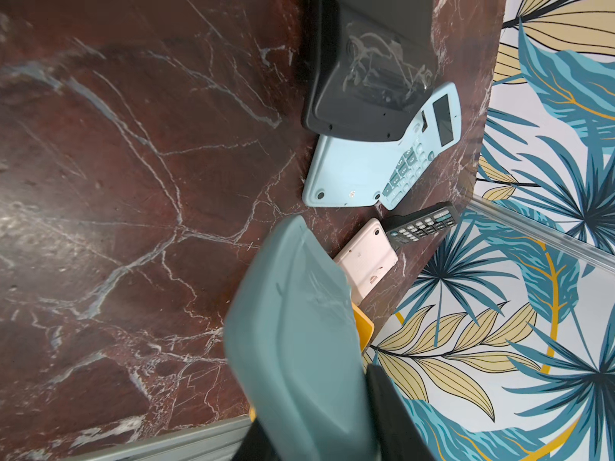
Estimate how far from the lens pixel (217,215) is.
Pixel (217,215) lies at roughly 217 mm from the camera.
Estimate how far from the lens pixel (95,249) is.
Pixel (95,249) lies at roughly 172 mm from the camera.
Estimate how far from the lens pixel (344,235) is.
Pixel (344,235) lies at roughly 367 mm from the camera.
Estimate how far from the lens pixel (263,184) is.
Pixel (263,184) lies at roughly 232 mm from the camera.
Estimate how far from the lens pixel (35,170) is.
Pixel (35,170) lies at roughly 139 mm from the camera.
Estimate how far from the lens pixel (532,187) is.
Pixel (532,187) lies at roughly 637 mm from the camera.
